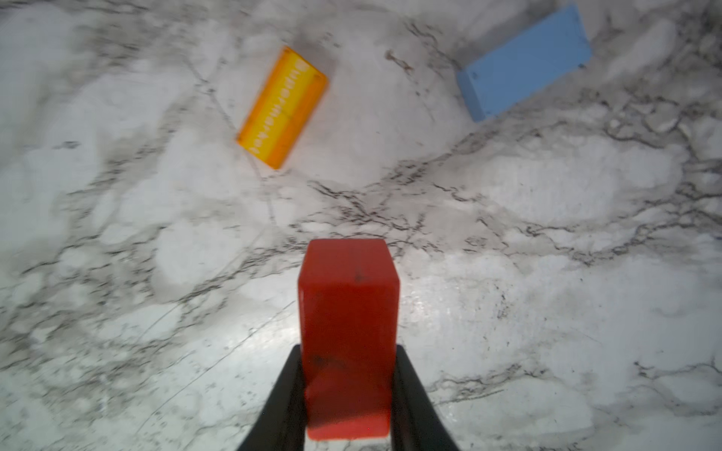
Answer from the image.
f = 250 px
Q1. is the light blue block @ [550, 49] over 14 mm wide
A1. yes

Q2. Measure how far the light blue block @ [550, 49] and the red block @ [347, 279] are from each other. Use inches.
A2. 6.2 in

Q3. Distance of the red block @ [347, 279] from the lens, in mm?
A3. 73 mm

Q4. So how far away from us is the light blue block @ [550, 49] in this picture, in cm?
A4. 13.2 cm

